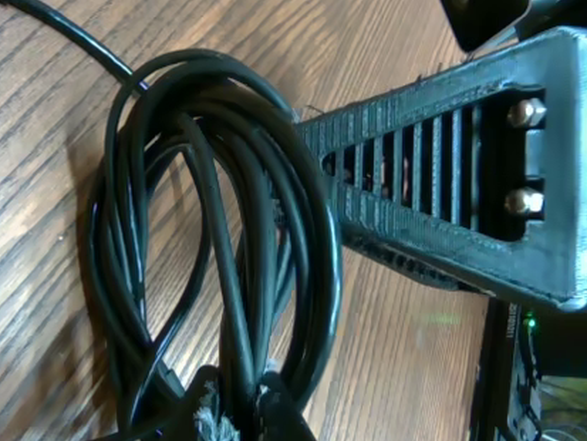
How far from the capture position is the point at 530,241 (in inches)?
4.36

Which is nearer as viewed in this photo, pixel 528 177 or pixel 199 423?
pixel 199 423

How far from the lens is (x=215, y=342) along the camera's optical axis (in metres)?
0.193

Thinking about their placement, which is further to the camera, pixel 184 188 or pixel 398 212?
pixel 184 188

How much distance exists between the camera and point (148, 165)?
5.75 inches

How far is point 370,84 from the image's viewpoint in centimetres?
33.7

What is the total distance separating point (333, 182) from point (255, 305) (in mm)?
41

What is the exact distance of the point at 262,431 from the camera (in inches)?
2.64

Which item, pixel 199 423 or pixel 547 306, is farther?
pixel 547 306

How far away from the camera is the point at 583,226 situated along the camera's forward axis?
0.108m

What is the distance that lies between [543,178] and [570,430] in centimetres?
152.5

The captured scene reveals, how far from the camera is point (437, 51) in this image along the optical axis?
0.451 meters

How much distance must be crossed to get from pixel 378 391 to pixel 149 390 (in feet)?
0.581

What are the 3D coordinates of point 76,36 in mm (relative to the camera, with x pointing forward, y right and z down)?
(159, -78, -66)

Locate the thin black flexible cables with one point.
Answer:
[317, 256]

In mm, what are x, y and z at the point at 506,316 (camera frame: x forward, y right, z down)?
(438, 192, 88)

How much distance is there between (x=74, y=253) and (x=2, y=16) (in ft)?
0.265

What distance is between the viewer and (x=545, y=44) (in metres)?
0.112
